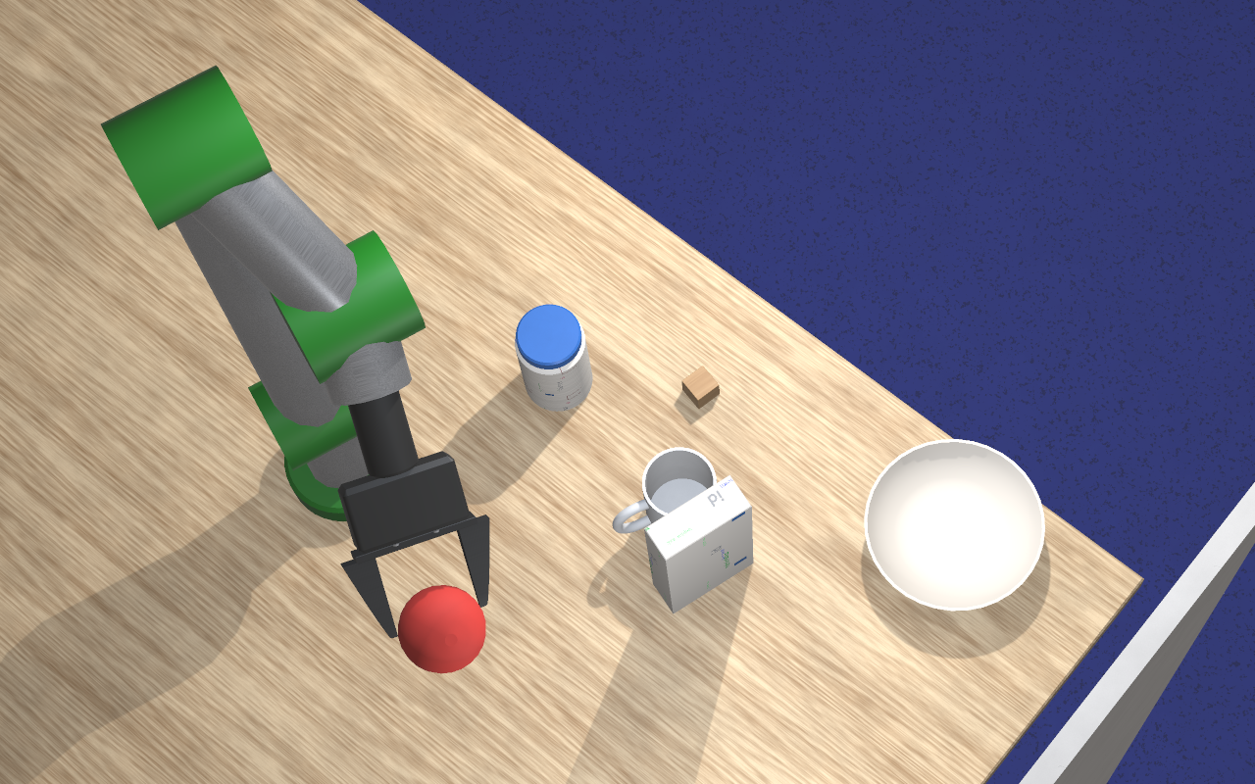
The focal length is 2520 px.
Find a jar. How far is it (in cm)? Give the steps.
Pixel: (553, 358)
Edges: (519, 366), (587, 349)
Size in the image = √((587 - 519)² + (366 - 349)²) = 70 px
Actual size ≈ 6.6 cm
Depth = focal length × actual size / size in the image = 2520 × 6.6 / 70 = 237.6 cm
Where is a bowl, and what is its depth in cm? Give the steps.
Pixel: (954, 524)
Edges: (865, 524), (1044, 524)
Size in the image = 1044 - 865 = 179 px
Actual size ≈ 17.0 cm
Depth = focal length × actual size / size in the image = 2520 × 17.0 / 179 = 239.3 cm
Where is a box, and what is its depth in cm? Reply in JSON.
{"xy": [700, 544], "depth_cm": 226.6}
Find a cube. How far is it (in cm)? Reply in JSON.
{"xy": [700, 387], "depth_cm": 246.6}
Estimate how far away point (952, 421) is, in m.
3.296
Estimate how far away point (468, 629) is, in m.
2.011
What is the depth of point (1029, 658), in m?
2.381
